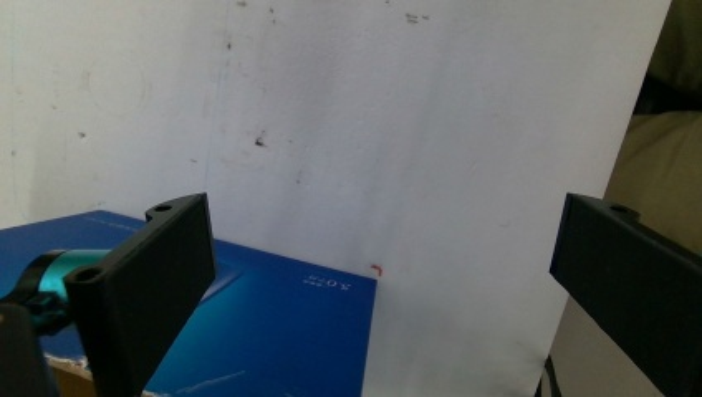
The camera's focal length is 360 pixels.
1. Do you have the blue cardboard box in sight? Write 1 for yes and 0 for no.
1
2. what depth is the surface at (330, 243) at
28.7 cm.
